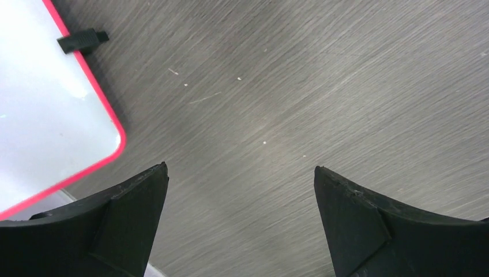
How far does the arm still need to advance before the fingertips are even with the small black clip?
0.125 meters

Side of the small black clip with respect to the end effector: left or right?
Left

